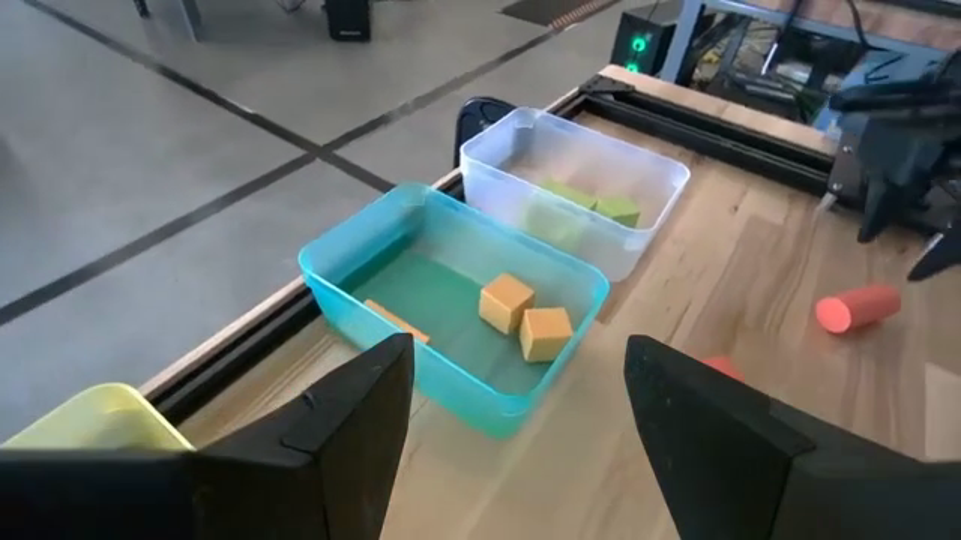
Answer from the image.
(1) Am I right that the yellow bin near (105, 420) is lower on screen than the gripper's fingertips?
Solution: yes
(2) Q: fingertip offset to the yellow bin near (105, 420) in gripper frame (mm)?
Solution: 213 to the left, then 107 down, then 118 forward
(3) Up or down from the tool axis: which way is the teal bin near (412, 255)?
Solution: down
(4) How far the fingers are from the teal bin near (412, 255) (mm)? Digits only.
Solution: 329
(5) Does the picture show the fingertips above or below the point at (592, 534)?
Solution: above
